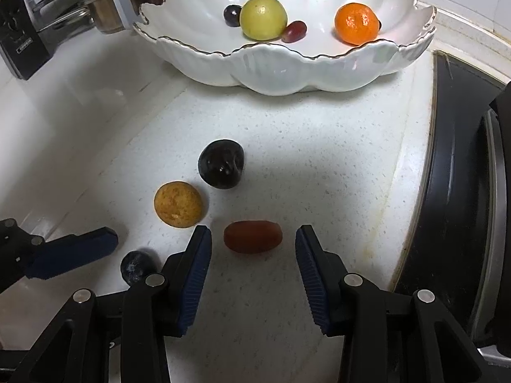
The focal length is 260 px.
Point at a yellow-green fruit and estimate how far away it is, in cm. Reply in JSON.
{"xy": [262, 14], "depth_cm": 21.4}
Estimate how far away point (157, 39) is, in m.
0.14
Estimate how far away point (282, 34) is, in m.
0.23
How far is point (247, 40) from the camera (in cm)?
24.6
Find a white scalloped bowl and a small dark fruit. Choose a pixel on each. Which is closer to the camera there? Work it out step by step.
White scalloped bowl: at (186, 30), depth ≈ 24.7 cm
Small dark fruit: at (220, 163), depth ≈ 14.1 cm
Comparison: 14.1 < 24.7
Closer: small dark fruit
